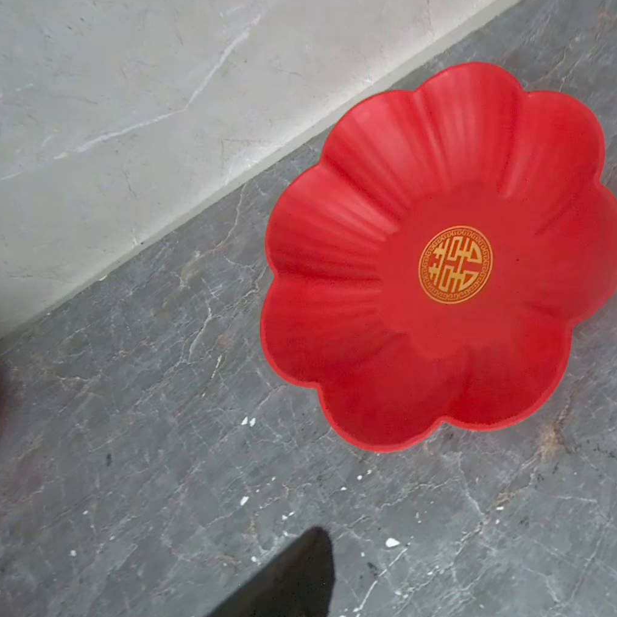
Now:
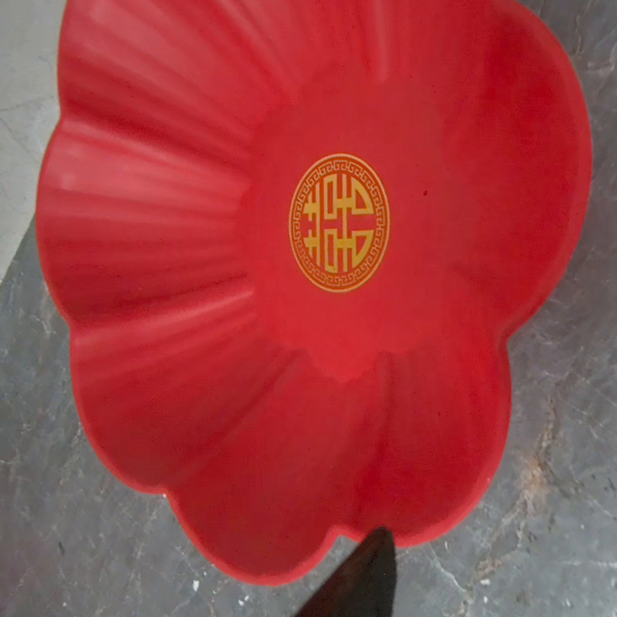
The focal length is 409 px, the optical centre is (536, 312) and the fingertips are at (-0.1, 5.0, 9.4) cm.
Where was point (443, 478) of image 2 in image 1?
[508, 406]
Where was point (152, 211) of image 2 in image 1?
[336, 227]
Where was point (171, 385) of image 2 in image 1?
[317, 330]
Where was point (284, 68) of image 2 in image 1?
[447, 175]
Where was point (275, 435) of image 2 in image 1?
[384, 375]
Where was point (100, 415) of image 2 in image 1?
[272, 334]
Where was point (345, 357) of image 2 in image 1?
[437, 343]
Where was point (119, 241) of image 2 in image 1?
[313, 237]
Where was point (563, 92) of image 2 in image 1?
out of view
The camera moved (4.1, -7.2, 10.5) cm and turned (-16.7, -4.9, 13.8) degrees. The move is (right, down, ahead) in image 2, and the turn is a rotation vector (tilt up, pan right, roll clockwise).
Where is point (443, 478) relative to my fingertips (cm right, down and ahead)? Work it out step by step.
In image 1: (508, 406)
Lens distortion: small
Without the rotation = (508, 406) rotated by (16.7, 4.9, -13.8) degrees = (552, 286)
Parallax in y = 286 - 478 = -192 px
Pixels from centre = 286 - 312 = -26 px
Depth = (focal length · move down - pixels from centre · move ahead) / parallax = (409 · (-7.2) - (-26) · 10.5) / (-192) = (-2944.8 - (-273)) / (-192) = -2671.8 / (-192) = 13.9 cm
Right of the camera ≈ -3.1 cm
Down from the camera ≈ 5.3 cm
Offset = (right, down, depth) - fingertips = (-3.1, 5.3, 13.9) - (-0.1, 5.0, 9.4) = (-3.0, 0.3, 4.5) cm
Between the fingers? no
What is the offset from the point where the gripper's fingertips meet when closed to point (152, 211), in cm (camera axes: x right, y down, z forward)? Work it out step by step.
In image 1: (336, 227)
Lens distortion: small
Without the rotation = (336, 227) rotated by (16.7, 4.9, -13.8) degrees = (332, 150)
Parallax in x = 332 - 152 = 180 px
Pixels from centre = 332 - 536 = -204 px
Depth = (focal length · move right - pixels from centre · move ahead) / parallax = (409 · 4.1 - (-204) · 10.5) / 180 = (1676.9 - (-2142)) / 180 = 3818.9 / 180 = 21.2 cm
Right of the camera ≈ -19.9 cm
Down from the camera ≈ -5.0 cm
Offset = (right, down, depth) - fingertips = (-19.9, -5.0, 21.2) - (-0.1, 5.0, 9.4) = (-19.8, -10.0, 11.8) cm
Between the fingers? no
